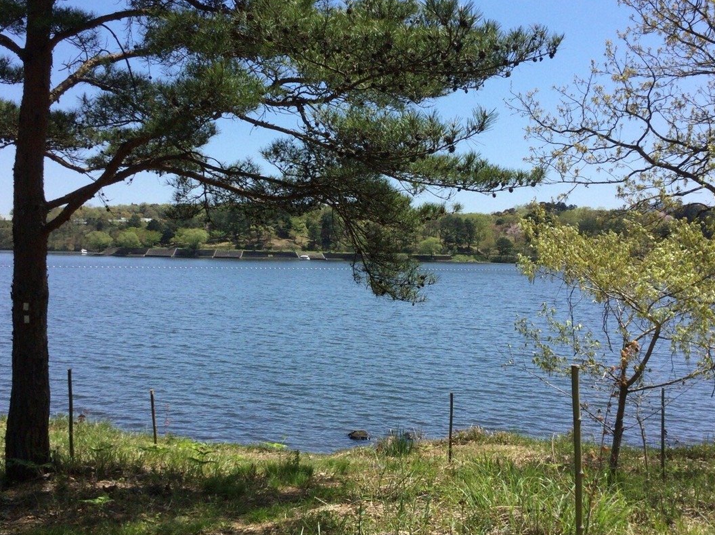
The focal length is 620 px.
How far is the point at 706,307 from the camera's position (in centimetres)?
630

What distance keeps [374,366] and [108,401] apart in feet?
31.3

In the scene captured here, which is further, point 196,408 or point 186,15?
point 196,408

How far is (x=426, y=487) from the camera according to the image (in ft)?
17.8

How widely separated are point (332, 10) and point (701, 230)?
5008mm

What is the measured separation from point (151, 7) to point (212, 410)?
11.6 m

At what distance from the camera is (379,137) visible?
6.15 metres

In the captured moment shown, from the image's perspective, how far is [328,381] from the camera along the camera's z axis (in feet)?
65.6

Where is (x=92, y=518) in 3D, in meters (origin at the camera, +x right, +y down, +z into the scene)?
(-2.29, 2.17, 5.34)

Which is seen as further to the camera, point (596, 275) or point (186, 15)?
point (596, 275)

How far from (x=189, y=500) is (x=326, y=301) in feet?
151

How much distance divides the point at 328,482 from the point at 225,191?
4.02 metres

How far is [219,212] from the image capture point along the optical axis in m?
8.99

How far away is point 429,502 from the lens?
4651mm

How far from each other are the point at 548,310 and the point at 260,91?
192 inches

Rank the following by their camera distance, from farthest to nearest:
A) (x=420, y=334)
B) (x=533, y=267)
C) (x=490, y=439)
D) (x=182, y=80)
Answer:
1. (x=420, y=334)
2. (x=490, y=439)
3. (x=533, y=267)
4. (x=182, y=80)

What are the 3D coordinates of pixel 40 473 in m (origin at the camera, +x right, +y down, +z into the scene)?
(-3.32, 2.15, 6.47)

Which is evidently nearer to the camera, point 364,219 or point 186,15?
point 186,15

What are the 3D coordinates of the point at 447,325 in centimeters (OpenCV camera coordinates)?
(515, 332, 3552)

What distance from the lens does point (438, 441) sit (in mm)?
12109

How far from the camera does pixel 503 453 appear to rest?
31.2ft

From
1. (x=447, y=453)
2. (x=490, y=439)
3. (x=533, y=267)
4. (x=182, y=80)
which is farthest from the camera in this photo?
(x=490, y=439)

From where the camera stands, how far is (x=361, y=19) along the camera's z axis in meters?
5.66
